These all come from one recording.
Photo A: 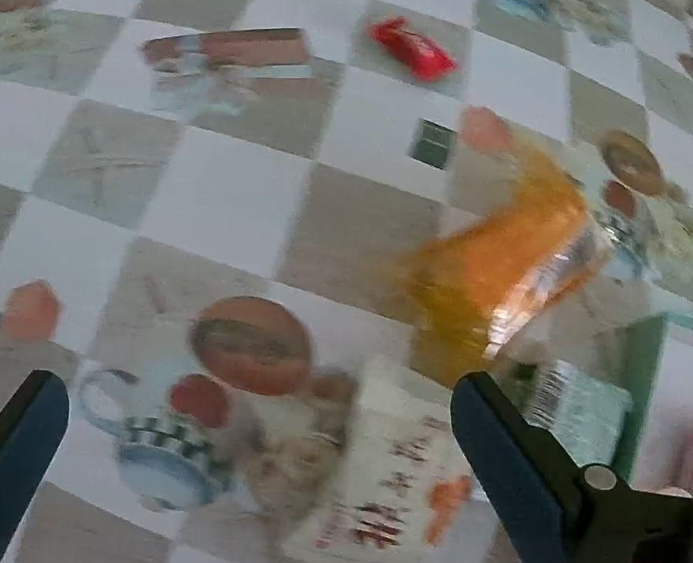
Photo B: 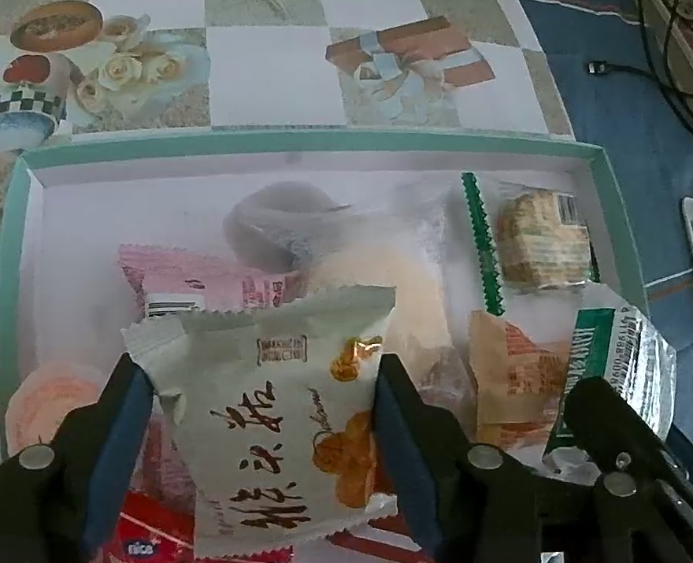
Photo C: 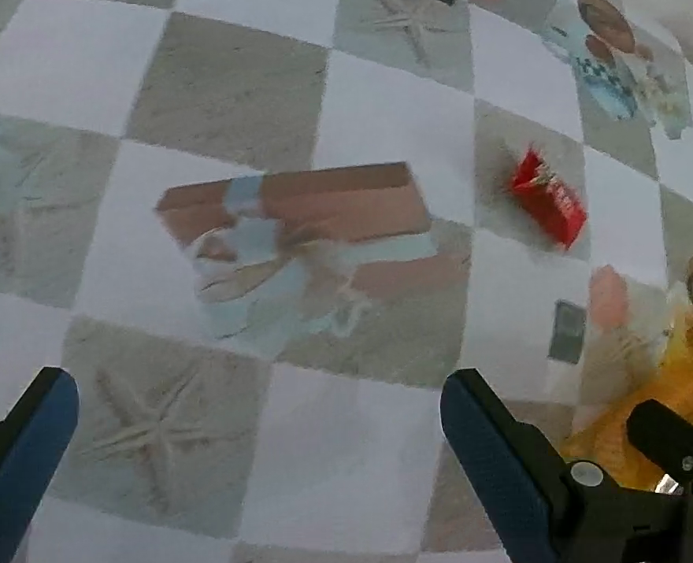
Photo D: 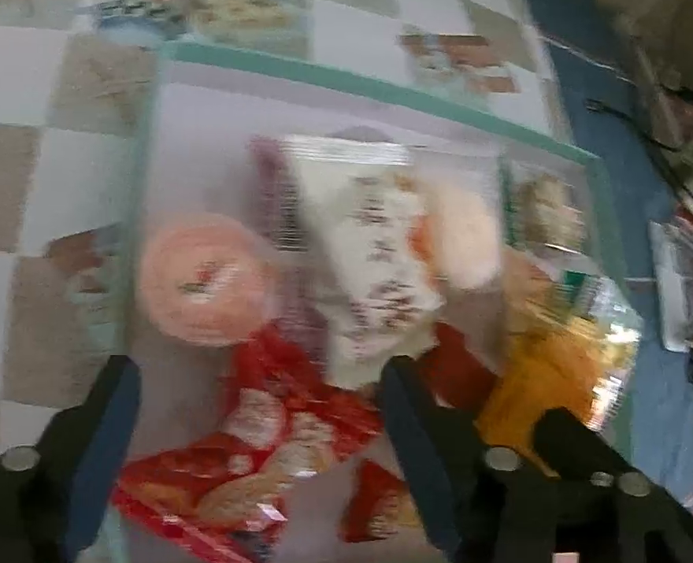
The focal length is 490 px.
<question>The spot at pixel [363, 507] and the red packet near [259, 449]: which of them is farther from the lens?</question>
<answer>the spot at pixel [363, 507]</answer>
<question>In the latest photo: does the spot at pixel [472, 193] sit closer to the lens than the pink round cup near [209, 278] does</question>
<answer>no</answer>
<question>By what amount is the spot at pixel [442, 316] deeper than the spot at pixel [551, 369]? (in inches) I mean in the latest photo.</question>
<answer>2.0 inches</answer>
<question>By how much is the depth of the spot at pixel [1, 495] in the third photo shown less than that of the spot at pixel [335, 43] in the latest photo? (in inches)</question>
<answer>7.9 inches</answer>
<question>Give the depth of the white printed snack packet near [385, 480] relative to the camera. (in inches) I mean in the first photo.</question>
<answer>6.8 inches</answer>
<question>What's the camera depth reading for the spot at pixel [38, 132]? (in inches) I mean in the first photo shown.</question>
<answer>8.3 inches</answer>
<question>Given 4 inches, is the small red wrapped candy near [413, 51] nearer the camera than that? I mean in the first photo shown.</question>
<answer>no</answer>
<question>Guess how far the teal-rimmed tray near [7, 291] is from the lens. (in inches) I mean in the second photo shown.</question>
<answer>5.7 inches</answer>
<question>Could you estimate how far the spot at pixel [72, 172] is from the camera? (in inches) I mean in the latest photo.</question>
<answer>7.2 inches</answer>
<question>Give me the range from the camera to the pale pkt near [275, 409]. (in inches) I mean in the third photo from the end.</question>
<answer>4.4 inches</answer>
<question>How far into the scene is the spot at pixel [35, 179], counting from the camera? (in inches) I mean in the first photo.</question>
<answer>8.0 inches</answer>
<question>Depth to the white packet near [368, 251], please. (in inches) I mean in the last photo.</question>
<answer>6.6 inches</answer>
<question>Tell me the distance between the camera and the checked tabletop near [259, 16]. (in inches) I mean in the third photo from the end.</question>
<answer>9.1 inches</answer>
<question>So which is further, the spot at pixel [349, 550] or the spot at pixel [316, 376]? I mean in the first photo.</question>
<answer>the spot at pixel [316, 376]</answer>
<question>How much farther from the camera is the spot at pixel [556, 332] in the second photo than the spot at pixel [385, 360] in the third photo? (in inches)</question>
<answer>2.7 inches</answer>
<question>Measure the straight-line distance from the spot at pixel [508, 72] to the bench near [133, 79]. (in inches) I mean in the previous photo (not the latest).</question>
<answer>6.6 inches</answer>
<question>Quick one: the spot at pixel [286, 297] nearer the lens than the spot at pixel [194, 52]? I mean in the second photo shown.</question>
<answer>yes</answer>
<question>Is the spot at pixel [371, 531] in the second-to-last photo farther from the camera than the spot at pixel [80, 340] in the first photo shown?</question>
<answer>no</answer>
